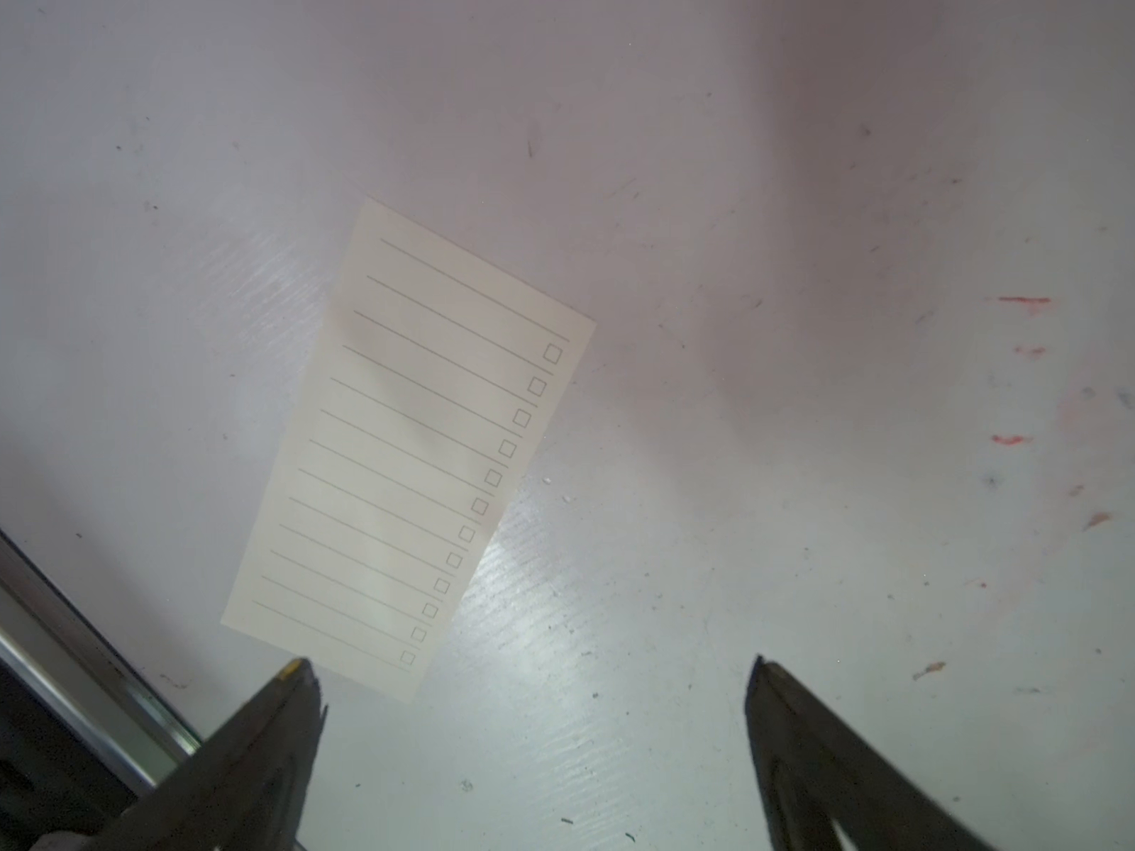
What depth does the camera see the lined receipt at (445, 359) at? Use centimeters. about 13.7 centimeters
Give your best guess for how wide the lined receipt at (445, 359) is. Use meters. about 0.069 meters
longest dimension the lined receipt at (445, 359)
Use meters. about 0.139 meters
